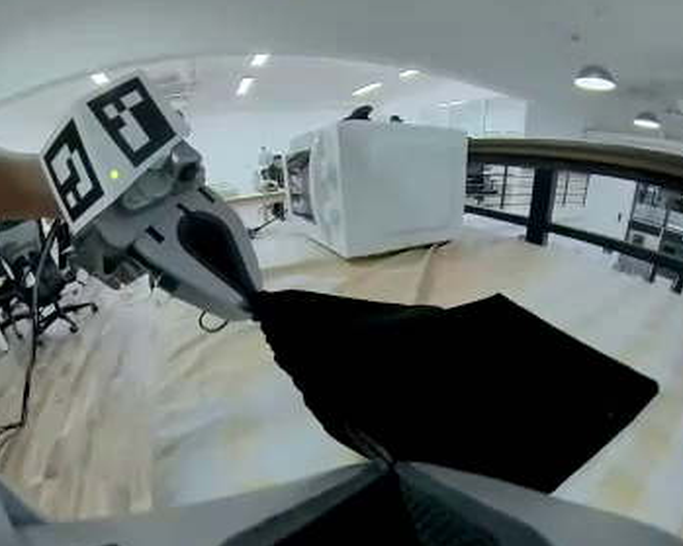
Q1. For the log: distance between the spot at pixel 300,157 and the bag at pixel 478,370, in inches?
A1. 24.7 inches

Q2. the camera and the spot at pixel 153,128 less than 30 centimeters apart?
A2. Yes

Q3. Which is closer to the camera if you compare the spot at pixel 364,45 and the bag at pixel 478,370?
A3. The bag at pixel 478,370

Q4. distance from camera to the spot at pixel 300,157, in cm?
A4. 70.0 centimeters

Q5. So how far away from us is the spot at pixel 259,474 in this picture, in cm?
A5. 18.0 centimeters

